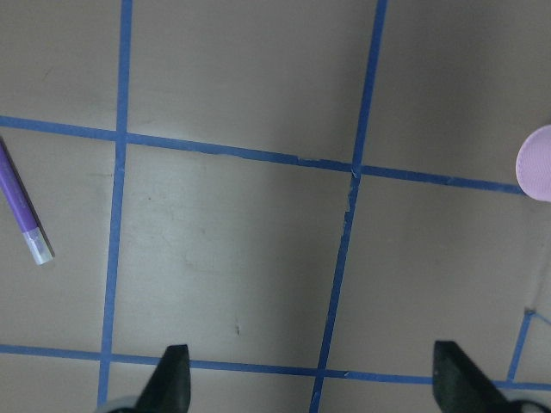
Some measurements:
Q1. Find the left/right offset of the pen relative to the tips of the gripper.
A1. The side offset from the fingertips to the pen works out to 10.6 inches to the left.

Q2. how far ahead of the gripper tips is the pen along its axis
A2. Along where the gripper points, the separation between its tips and the pen is 9.0 inches.

